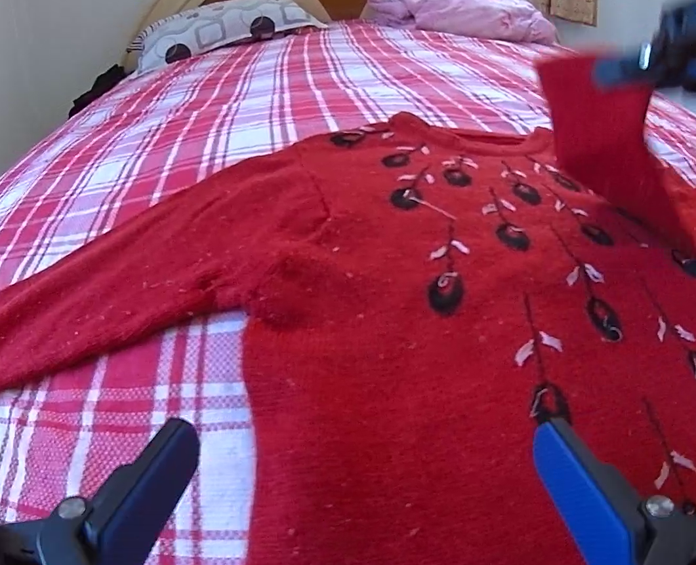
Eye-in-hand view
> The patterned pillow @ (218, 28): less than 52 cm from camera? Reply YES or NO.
NO
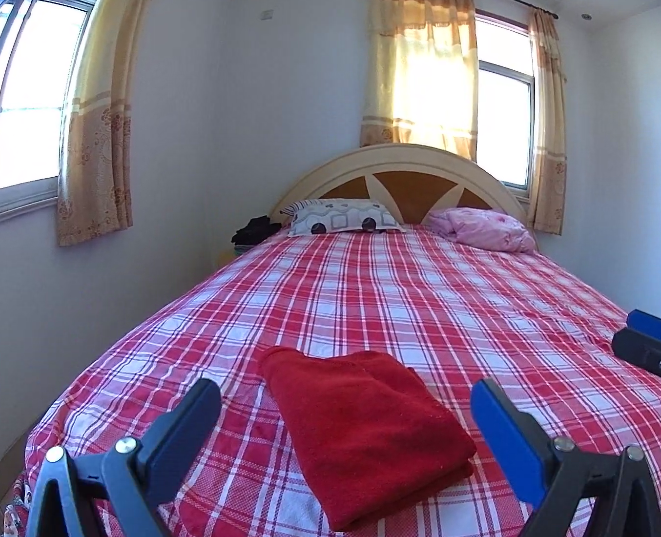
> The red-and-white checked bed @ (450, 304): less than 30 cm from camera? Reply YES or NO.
NO
